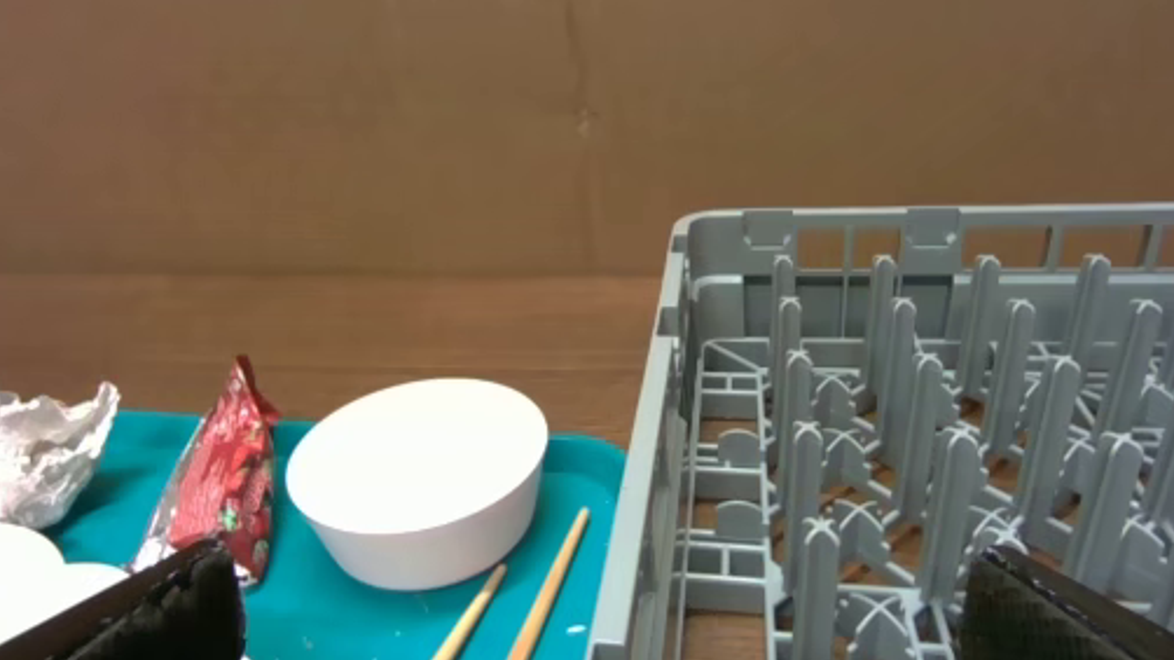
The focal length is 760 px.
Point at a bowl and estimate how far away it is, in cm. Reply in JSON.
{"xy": [410, 480], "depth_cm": 37.1}
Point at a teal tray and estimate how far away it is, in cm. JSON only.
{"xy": [342, 637], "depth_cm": 31.3}
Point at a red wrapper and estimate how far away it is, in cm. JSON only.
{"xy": [218, 495], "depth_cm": 34.8}
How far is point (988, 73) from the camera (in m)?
0.524
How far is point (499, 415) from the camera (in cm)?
38.4
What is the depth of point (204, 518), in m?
0.338
